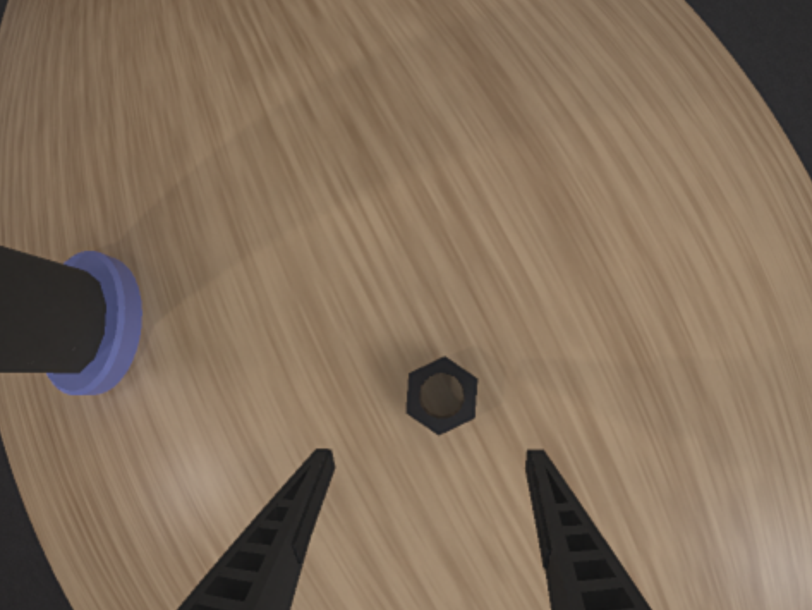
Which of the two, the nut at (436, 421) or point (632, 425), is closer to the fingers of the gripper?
nut at (436, 421)
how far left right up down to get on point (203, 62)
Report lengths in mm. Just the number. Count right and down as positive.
[-171, -181]
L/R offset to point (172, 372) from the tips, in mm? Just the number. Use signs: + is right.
-154
